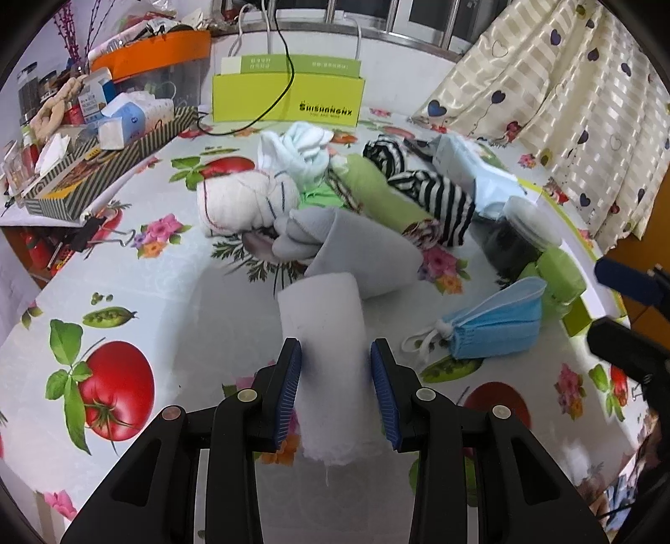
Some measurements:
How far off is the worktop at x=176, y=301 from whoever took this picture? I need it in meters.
The worktop at x=176, y=301 sits about 0.150 m away.

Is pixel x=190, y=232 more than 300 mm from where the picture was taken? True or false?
false

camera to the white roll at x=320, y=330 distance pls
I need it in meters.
0.127 m or so.

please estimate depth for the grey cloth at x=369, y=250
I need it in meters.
0.148 m.

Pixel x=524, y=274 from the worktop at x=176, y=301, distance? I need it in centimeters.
They're about 27.1 cm apart.

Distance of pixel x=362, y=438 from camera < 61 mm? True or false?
false

